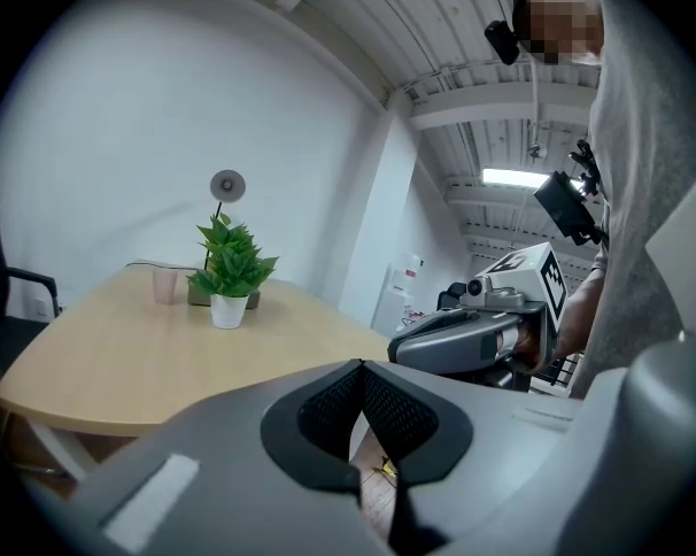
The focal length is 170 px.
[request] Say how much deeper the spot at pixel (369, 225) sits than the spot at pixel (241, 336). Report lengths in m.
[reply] 0.96
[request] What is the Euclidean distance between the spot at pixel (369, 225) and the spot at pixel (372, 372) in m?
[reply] 1.37
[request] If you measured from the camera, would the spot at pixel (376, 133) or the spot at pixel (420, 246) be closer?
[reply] spot at pixel (376, 133)
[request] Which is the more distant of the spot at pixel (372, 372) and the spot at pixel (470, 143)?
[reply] spot at pixel (470, 143)
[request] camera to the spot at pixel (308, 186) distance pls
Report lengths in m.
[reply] 1.18
